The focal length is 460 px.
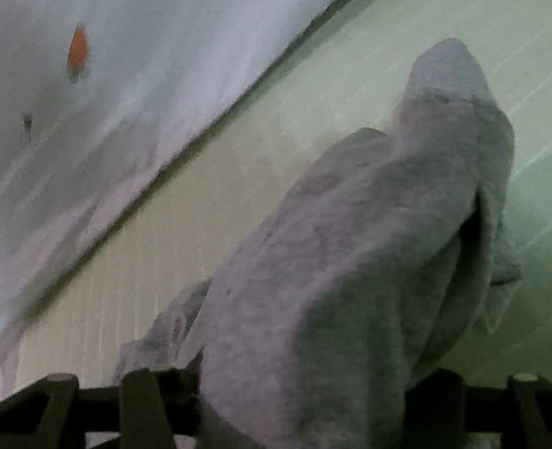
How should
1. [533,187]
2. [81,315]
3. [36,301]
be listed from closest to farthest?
1. [533,187]
2. [81,315]
3. [36,301]

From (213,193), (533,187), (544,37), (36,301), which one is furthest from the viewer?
(36,301)

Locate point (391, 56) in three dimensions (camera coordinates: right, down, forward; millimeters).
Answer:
(110, -163, 418)

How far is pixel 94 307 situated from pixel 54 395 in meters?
0.565

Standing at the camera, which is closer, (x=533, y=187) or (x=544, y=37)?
(x=533, y=187)

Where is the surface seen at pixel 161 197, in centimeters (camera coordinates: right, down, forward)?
(-15.3, -3.6, 60.9)

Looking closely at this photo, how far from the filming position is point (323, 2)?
1.664 ft

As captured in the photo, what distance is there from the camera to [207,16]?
50.6 cm

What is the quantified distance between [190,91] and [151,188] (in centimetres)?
16.0

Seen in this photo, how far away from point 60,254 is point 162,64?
35.8 cm

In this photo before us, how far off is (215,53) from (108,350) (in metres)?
0.375

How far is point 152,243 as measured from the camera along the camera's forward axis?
1.824 feet

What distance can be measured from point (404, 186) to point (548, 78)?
0.266 meters

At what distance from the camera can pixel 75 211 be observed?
0.657 meters

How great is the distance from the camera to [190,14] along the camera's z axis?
499 mm

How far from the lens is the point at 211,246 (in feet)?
1.496

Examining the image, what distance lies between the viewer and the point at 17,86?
0.502m

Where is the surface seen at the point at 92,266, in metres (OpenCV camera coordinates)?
(-0.284, 0.063, 0.677)

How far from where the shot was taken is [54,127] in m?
0.556

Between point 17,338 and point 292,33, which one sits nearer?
point 292,33

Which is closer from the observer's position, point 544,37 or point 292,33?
point 544,37

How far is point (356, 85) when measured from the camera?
433 mm

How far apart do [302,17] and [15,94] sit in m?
0.371
